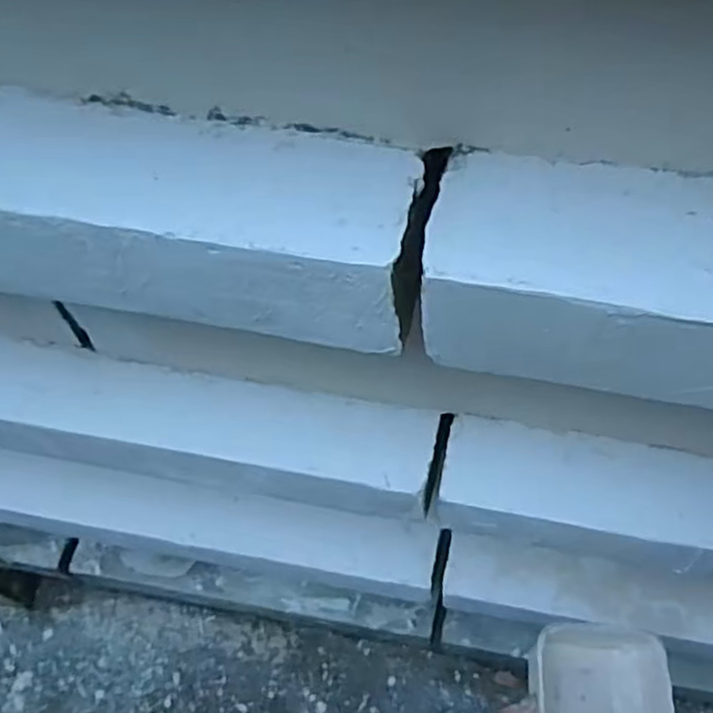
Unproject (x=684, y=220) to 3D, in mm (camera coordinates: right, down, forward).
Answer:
(164, -67, 343)

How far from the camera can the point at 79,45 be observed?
1.399 feet

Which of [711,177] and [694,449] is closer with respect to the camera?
[711,177]

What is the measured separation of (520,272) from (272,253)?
0.122 m

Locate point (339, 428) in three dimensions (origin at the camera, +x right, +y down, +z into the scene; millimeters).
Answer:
(-12, 66, 620)

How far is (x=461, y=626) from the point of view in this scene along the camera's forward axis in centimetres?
101.7

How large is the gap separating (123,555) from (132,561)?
0.056ft

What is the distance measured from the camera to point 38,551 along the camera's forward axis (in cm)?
118.2

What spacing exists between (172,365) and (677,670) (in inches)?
36.24

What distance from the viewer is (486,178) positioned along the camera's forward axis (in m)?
0.375

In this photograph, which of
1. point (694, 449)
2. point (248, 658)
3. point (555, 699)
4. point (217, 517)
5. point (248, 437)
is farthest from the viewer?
point (248, 658)

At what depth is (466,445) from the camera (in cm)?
59.7

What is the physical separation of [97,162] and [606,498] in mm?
429

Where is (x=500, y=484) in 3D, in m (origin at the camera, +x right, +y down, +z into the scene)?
(0.123, 0.110, 0.573)

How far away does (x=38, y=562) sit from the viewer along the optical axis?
46.77 inches

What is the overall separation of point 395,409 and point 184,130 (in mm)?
293

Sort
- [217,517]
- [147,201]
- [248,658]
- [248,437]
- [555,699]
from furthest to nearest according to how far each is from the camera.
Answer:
1. [248,658]
2. [217,517]
3. [248,437]
4. [555,699]
5. [147,201]

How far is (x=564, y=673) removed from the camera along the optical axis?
0.518 metres

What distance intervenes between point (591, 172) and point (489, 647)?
837 millimetres

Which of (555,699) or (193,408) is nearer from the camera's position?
(555,699)

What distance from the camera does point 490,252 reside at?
34.7cm

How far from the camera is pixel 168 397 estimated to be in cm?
66.8

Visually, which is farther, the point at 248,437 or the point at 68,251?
the point at 248,437
